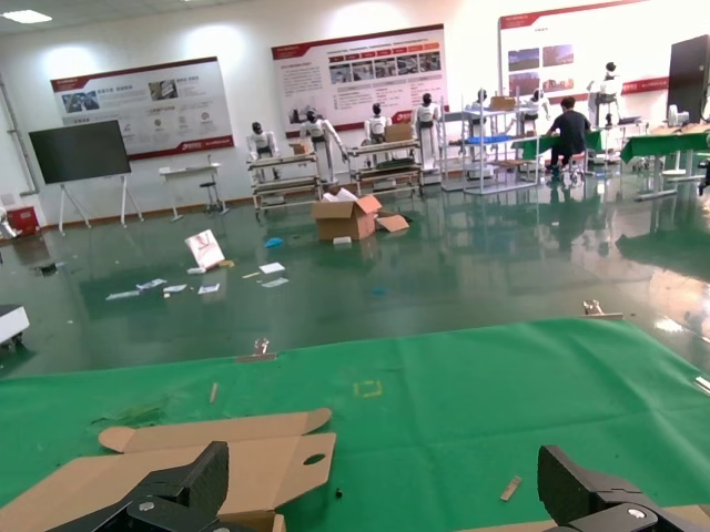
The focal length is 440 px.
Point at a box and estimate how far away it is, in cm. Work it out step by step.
Pixel: (338, 218)
Endpoints: (316, 223), (373, 216)
Apparent size = sqrt((373 - 316)^2 + (223 - 216)^2) = 57 px
Actual size: about 58.8 cm
Depth = focal length * actual size / apparent size = 440 * 58.8 / 57 = 453.9 cm
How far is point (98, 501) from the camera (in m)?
0.433
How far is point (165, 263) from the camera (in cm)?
461.9
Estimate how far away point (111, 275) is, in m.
4.364
